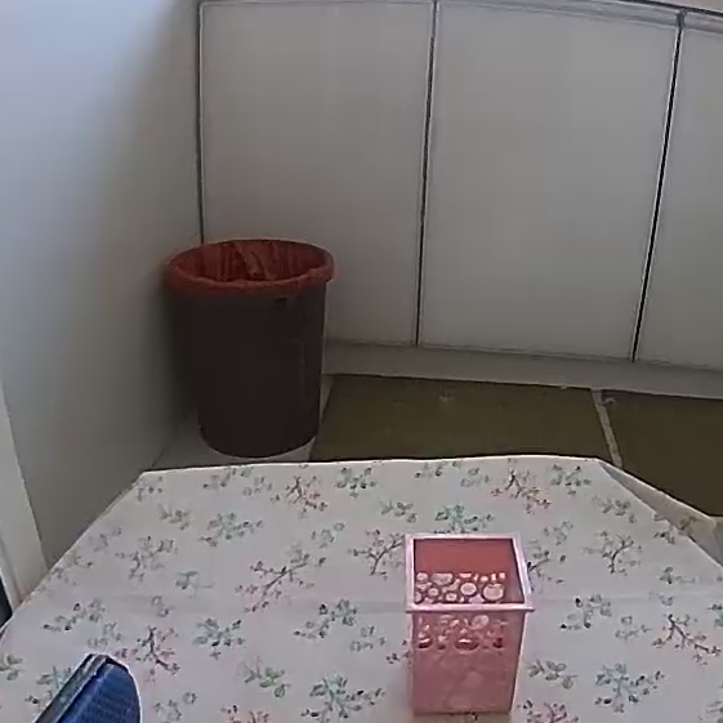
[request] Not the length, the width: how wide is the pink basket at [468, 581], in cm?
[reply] 7.1 centimetres
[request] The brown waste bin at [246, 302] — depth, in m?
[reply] 1.115 metres
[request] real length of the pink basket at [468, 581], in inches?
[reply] 4.7 inches
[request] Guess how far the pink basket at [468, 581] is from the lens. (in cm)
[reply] 54.4 centimetres
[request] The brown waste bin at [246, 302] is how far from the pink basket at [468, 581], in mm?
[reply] 720 millimetres
